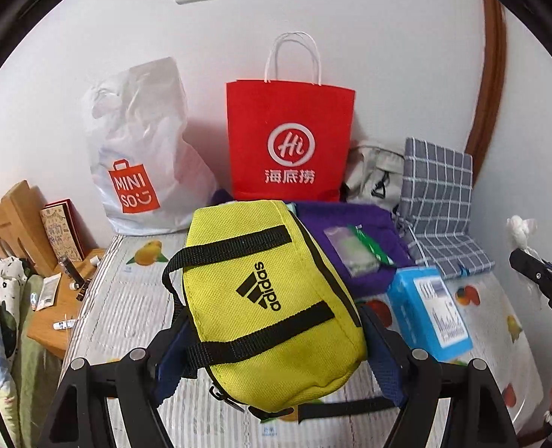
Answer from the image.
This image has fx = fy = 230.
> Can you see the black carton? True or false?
False.
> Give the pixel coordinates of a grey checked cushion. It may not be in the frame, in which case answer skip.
x=436, y=203
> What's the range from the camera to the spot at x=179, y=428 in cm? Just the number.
16.9
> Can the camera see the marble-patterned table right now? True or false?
False.
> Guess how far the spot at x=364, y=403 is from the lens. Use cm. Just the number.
20.5
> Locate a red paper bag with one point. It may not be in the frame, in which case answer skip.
x=290, y=140
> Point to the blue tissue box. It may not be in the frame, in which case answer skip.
x=429, y=312
